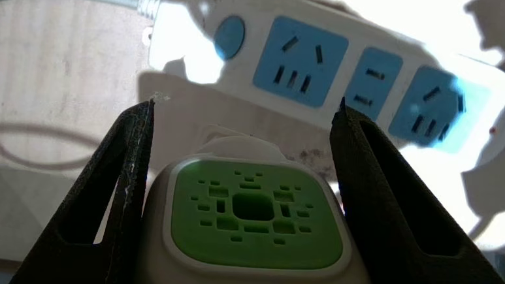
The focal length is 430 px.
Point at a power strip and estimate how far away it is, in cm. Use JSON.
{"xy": [281, 51], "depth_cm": 19.8}
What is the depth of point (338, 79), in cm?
19.9
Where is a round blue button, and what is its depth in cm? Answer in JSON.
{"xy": [228, 38], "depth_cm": 19.8}
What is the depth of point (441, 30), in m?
0.22
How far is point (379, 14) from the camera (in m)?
0.22
